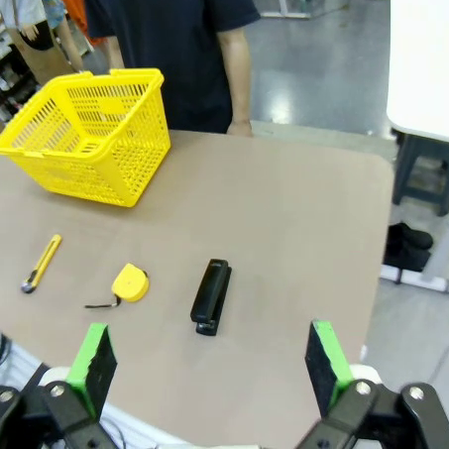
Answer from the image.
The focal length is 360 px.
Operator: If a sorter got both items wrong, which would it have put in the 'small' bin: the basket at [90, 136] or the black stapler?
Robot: the basket
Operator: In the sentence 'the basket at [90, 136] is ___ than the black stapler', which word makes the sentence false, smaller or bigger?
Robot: smaller
